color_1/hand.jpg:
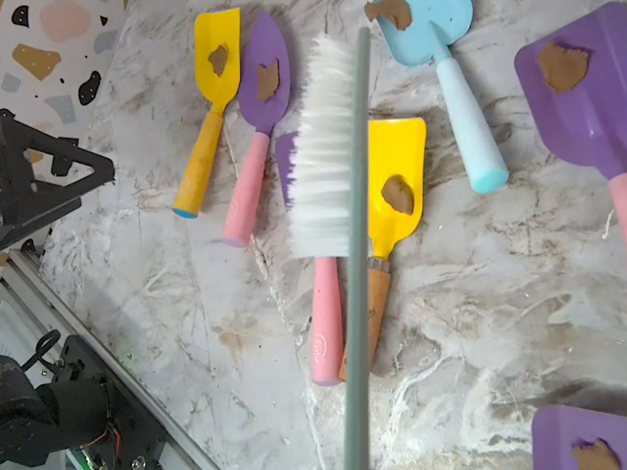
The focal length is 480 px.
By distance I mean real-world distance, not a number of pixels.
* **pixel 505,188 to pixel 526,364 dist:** 11.2 cm.
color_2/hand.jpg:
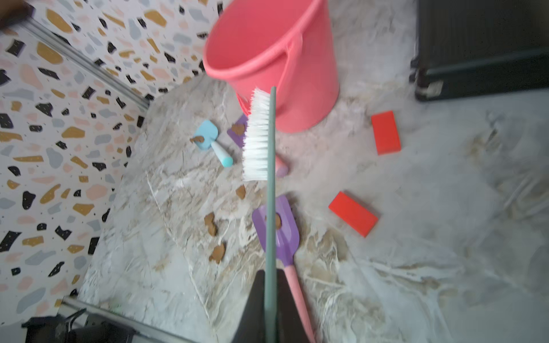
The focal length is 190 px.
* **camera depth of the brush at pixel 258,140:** 11.8 cm.
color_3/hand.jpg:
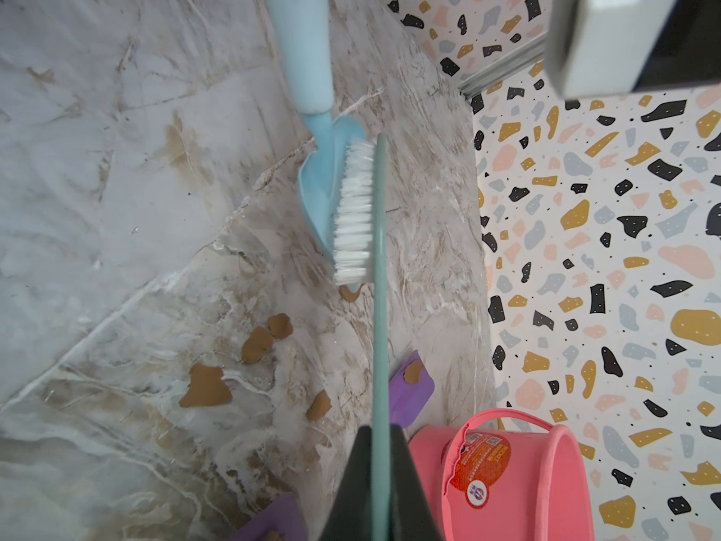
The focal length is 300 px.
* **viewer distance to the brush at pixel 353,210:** 12.4 cm.
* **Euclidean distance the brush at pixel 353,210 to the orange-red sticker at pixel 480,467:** 31.3 cm.
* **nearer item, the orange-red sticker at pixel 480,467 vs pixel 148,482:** Pixel 148,482.
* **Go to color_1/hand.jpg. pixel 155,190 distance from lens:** 55.6 cm.
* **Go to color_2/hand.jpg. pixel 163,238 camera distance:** 46.6 cm.
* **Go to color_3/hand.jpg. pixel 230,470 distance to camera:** 25.0 cm.
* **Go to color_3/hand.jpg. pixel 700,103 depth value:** 47.0 cm.
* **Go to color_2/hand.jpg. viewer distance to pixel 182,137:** 60.1 cm.
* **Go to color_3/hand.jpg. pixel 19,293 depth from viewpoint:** 18.6 cm.
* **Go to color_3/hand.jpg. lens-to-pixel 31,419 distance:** 18.4 cm.
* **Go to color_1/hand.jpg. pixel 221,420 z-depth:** 45.1 cm.
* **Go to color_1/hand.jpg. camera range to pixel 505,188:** 32.3 cm.
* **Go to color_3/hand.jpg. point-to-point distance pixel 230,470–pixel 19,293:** 17.6 cm.
